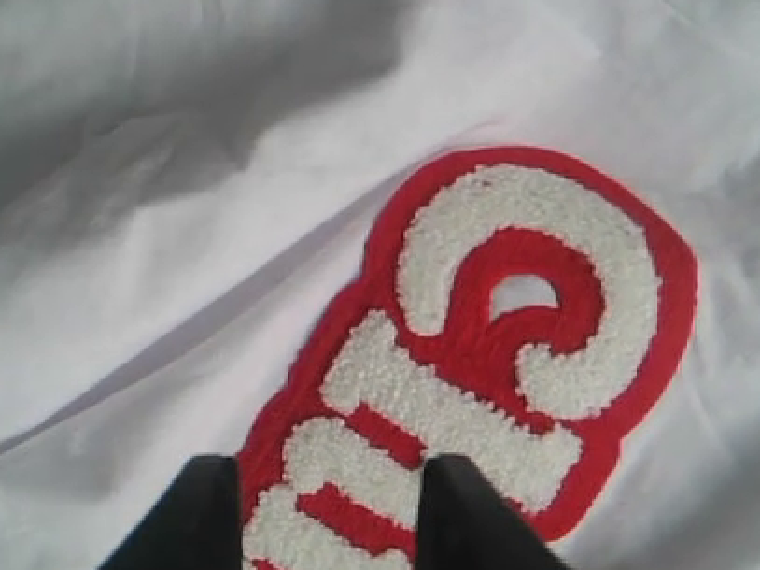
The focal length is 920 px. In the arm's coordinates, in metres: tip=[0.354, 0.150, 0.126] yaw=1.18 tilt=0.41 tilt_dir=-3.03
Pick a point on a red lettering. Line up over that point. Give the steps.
Red lettering: pixel (478, 359)
Where the gripper would land: (415, 384)
Gap right in the picture ≈ 0.017 m
Gap up in the picture ≈ 0.007 m
Picture right, in the arm's axes = (cos(yaw), sin(yaw)) = (cos(1.18), sin(1.18)) = (0.381, 0.925)
Picture up, in the arm's axes = (-sin(yaw), cos(yaw)) = (-0.925, 0.381)
Move = gap right × picture right + gap up × picture up = 0.017 × (0.381, 0.925) + 0.007 × (-0.925, 0.381) = (0.000, 0.018) m
Target = tip + move = (0.354, 0.150) + (0.000, 0.018) = (0.354, 0.168) m
Length of the move = √(0.000² + 0.018²) = 0.018 m
Lined up before the move (within 0.02 m)? 0.018 < 0.02, so yes
